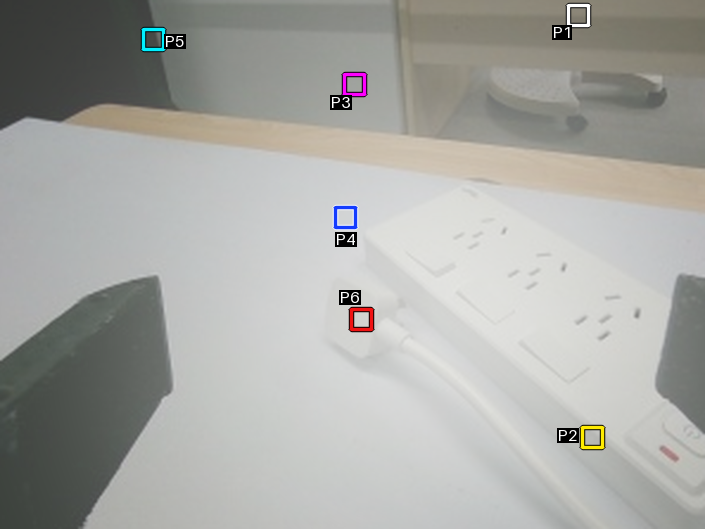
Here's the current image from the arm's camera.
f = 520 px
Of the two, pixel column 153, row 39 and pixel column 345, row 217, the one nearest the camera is pixel column 345, row 217.
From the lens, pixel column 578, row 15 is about 1234 mm away.
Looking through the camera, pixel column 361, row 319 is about 258 mm away.
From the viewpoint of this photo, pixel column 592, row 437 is 201 mm away.
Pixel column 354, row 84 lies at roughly 1555 mm from the camera.
